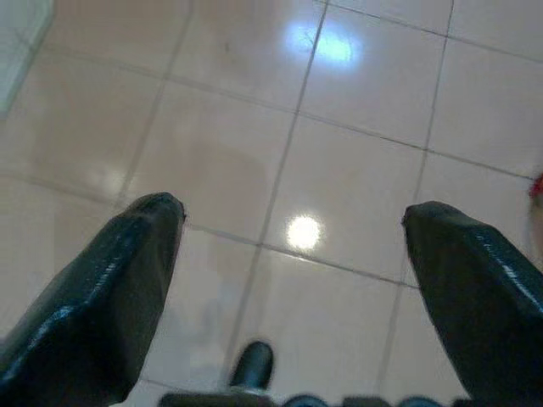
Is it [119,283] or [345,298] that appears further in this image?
[345,298]

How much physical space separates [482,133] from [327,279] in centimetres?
51.0

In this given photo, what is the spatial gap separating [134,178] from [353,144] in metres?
0.48

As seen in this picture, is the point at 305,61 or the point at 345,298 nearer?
the point at 345,298

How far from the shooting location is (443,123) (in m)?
0.80

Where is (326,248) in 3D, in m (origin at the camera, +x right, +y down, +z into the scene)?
(0.114, 0.101, 0.709)

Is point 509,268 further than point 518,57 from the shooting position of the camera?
No

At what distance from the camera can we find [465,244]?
0.07 meters

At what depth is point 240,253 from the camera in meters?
0.69

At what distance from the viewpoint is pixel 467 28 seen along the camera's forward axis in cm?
85.1

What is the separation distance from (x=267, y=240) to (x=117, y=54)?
57.0 cm

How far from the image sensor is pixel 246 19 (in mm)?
827

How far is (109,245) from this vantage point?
0.221ft

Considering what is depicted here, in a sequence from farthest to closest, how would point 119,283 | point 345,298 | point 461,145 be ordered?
point 461,145
point 345,298
point 119,283

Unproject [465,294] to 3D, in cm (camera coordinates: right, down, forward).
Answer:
(4.1, 2.0, 7.3)

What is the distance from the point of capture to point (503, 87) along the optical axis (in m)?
0.83

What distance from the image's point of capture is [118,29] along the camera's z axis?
83.1 centimetres

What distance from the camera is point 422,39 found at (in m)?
0.84

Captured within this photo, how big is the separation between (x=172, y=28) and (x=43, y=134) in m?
0.39

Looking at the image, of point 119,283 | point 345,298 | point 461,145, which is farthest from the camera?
point 461,145

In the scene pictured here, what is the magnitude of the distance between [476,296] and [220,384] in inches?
25.68

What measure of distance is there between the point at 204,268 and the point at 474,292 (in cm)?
64.3

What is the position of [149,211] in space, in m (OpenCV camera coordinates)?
(-0.028, 0.003, 0.081)
